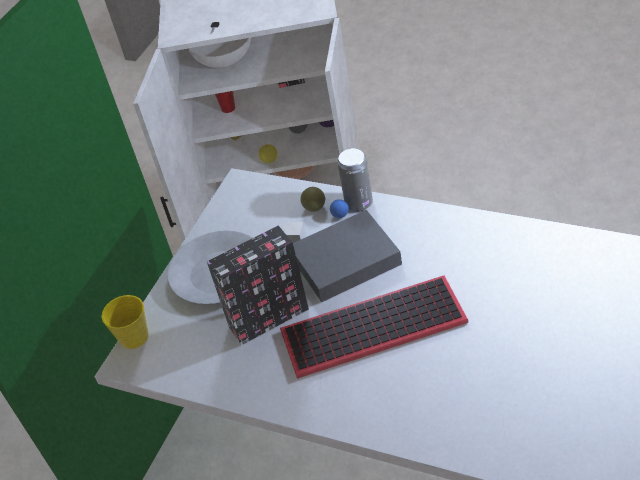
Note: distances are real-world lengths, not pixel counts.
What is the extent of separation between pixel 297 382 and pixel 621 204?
182.8cm

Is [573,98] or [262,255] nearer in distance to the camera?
[262,255]

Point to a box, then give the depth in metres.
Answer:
(259, 284), 1.915 metres

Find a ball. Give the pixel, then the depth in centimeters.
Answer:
(339, 208), 218.1 centimeters

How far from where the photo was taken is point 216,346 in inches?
78.86

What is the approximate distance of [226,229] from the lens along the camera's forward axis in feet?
7.36

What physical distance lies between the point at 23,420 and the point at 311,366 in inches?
31.31

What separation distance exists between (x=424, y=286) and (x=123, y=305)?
0.63 meters

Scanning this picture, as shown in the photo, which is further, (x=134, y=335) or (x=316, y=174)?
(x=316, y=174)

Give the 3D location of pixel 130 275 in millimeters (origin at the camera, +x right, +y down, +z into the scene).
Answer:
(-504, 94, 2600)

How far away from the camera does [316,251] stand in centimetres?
209.1

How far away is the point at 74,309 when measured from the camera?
2.39 m

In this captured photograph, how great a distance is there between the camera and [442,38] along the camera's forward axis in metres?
4.17

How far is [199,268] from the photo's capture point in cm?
216.2

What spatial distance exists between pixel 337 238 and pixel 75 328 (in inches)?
29.19

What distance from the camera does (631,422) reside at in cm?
173.7

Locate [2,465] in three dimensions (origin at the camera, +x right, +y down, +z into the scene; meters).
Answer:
(-0.961, 0.683, 2.962)

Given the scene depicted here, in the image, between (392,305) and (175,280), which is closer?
(392,305)

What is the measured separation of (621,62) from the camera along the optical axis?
12.706ft
